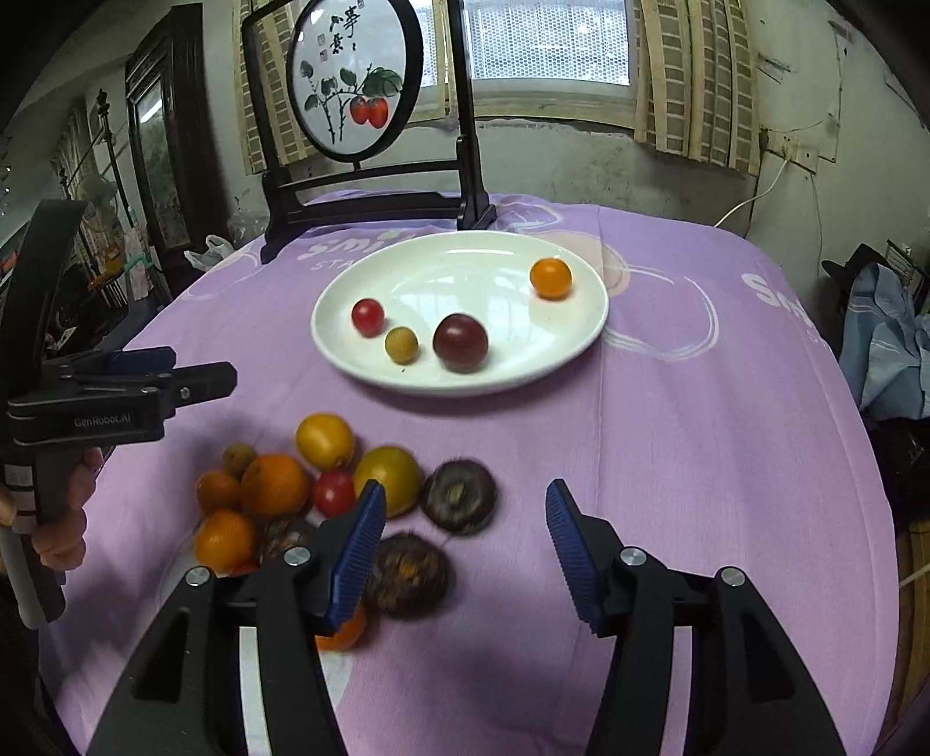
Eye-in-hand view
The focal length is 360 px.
Operator: Please check if the dark plum @ 460,342's width goes beyond 2.8 inches.
A) Yes
B) No
Robot: B
Operator: depth of the red tomato @ 368,317
A) 23.3 inches
B) 16.2 inches
C) 7.9 inches
D) 11.3 inches
Robot: D
Operator: what depth is the dark plum @ 460,342 at
A) 9.5 inches
B) 16.3 inches
Robot: A
Operator: How far does the camera sit from the white plate @ 528,339?
A) 4.6 inches
B) 11.1 inches
C) 17.3 inches
D) 7.2 inches
Robot: B
Operator: What is the Euclidean distance between the red tomato @ 368,317 and the dark plum @ 460,342?
A) 11.0 inches
B) 3.8 inches
C) 7.7 inches
D) 5.4 inches
Robot: B
